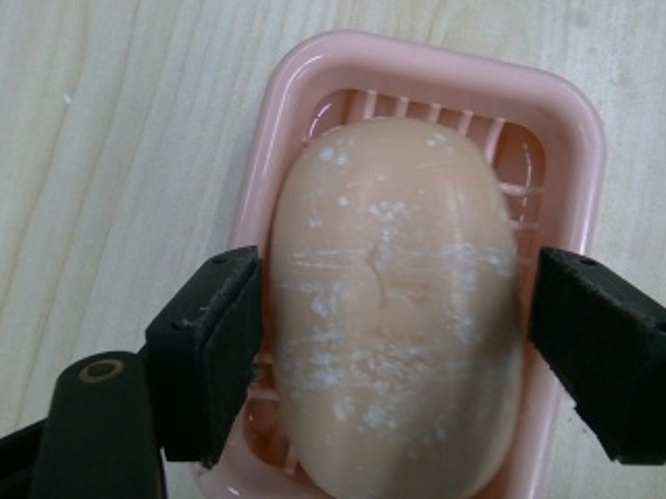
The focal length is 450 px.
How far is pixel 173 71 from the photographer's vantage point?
5.68 inches

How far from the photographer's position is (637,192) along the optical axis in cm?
13.6

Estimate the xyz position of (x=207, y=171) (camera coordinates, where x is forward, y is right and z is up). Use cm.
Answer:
(14.3, -3.9, 2.4)

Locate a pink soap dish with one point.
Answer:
(581, 134)

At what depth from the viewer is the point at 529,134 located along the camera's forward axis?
0.12 m

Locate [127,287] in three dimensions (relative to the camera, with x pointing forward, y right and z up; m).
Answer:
(0.143, -0.063, -0.012)

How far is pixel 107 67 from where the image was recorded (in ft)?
0.48

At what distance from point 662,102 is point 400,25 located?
87mm

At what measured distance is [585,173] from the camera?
10.6 centimetres

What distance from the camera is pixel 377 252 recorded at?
0.08 m

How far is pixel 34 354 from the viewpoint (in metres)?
0.14

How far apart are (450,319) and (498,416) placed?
2.1 cm

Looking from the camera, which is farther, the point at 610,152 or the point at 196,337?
the point at 610,152

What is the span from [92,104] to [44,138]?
0.02 metres

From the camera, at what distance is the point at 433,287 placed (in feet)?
0.26

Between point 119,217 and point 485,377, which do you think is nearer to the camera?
point 485,377

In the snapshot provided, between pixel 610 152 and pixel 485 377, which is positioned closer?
pixel 485 377

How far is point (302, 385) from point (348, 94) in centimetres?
7.9
